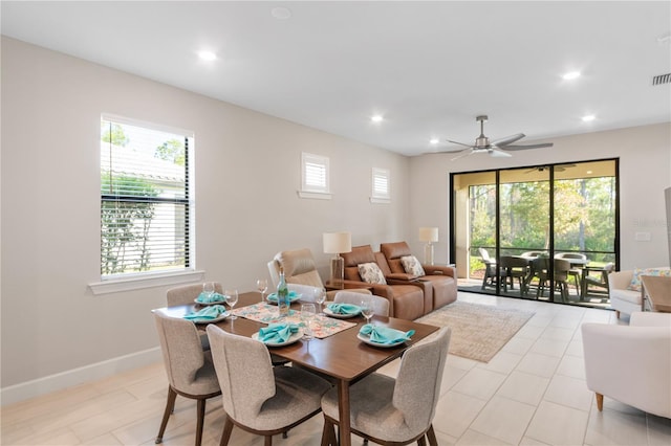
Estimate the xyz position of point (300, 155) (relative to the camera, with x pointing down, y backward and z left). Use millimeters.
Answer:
(-972, -5070, 505)

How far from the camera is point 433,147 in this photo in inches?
258

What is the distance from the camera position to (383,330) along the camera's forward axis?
1.94 m

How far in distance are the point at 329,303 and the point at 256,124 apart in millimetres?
2780

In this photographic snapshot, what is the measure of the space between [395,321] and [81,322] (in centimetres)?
273

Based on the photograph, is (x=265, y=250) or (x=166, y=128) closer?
(x=166, y=128)

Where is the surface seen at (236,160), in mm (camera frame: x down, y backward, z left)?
(-747, -4227, 1187)

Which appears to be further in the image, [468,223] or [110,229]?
[468,223]

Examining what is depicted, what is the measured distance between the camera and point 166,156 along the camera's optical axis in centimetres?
365

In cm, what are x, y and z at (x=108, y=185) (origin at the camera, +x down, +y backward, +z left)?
(-34, -324, 209)

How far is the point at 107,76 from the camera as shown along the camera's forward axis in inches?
126

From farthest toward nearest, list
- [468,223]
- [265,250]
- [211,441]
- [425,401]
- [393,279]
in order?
[468,223]
[393,279]
[265,250]
[211,441]
[425,401]

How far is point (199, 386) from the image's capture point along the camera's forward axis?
2037mm

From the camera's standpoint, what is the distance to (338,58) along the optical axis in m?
3.03

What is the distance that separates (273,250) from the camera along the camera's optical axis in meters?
4.66

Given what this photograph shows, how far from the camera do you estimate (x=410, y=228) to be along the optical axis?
7.59 metres

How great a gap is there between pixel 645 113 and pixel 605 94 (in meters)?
1.28

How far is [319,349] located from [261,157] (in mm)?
3214

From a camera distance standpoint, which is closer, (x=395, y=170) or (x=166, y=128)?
(x=166, y=128)

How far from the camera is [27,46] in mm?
2771

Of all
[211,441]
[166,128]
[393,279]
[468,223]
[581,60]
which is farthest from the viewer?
[468,223]

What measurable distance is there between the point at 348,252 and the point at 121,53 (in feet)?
11.1

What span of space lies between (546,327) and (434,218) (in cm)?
310
